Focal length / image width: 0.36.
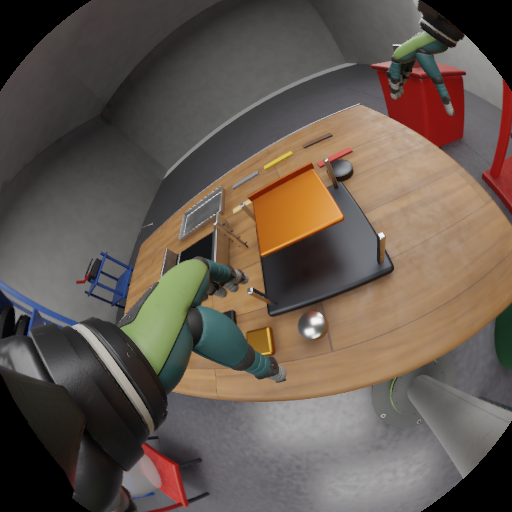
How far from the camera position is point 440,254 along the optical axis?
230 millimetres

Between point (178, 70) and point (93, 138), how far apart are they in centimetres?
385.5

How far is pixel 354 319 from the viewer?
29.2 centimetres

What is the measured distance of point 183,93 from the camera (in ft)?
14.70

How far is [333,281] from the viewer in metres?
0.33

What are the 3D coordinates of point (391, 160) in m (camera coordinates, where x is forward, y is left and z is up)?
(0.374, -0.388, 0.273)

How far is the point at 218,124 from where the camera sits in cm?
582.8

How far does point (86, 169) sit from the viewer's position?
3442 mm

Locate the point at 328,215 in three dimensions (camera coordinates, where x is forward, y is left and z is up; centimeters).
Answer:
(26.0, -11.1, 6.2)

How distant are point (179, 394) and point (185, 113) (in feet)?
26.57

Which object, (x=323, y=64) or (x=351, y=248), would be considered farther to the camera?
(x=323, y=64)

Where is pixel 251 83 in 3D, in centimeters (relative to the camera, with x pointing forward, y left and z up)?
(455.4, 16.3, 623.8)

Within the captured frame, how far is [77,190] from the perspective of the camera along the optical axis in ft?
10.25

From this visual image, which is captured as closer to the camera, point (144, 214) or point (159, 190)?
point (144, 214)

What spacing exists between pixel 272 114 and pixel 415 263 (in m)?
4.61

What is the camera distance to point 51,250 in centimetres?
224.9

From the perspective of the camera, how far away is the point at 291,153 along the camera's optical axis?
0.63 meters

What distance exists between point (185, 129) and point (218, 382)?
806.7cm

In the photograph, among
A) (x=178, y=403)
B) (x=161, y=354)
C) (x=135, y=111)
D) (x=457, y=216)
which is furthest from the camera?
(x=135, y=111)

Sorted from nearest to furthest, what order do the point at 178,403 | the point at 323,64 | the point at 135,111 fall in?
the point at 178,403 < the point at 323,64 < the point at 135,111

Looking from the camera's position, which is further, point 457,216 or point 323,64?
point 323,64

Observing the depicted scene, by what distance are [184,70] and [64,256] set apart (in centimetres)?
689.9

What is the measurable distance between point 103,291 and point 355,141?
502.4cm
